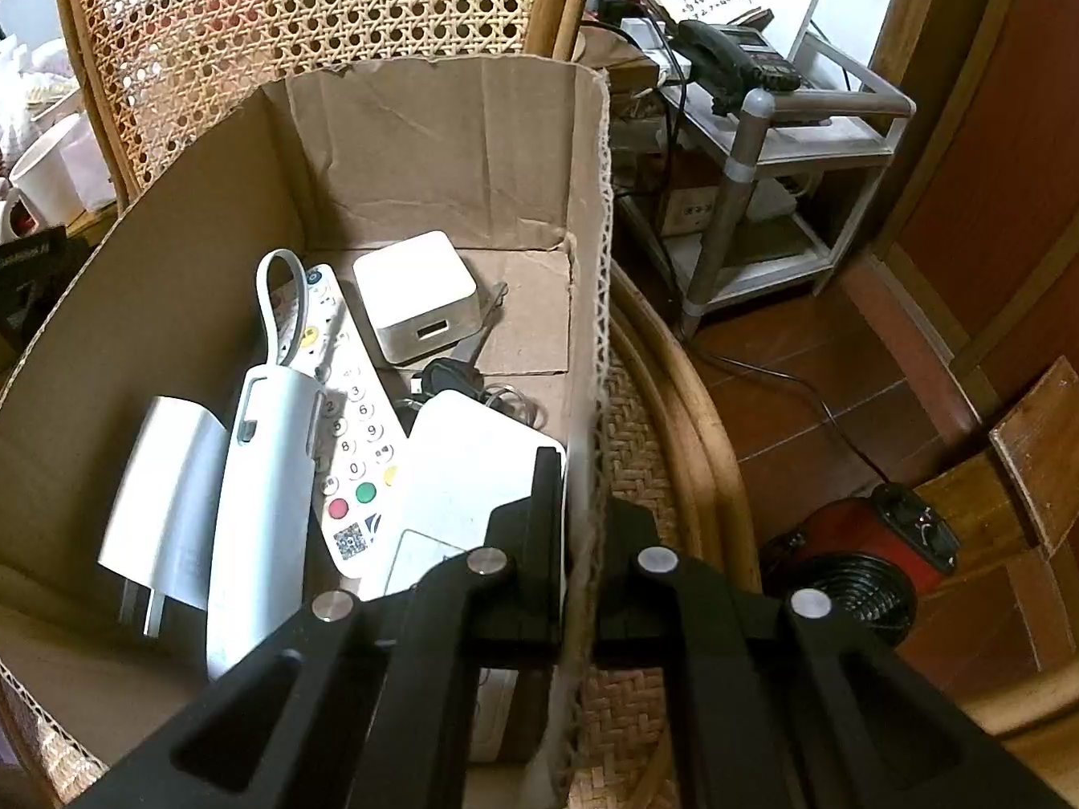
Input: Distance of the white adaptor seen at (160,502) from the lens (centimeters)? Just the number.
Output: 10.4
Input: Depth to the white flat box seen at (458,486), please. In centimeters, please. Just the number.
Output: 13.9
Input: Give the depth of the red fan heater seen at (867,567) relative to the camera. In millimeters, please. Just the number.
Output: 400
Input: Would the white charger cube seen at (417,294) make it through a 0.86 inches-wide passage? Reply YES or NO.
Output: NO
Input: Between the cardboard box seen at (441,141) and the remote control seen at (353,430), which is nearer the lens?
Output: remote control
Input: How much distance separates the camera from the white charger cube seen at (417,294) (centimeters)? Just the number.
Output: 19.5
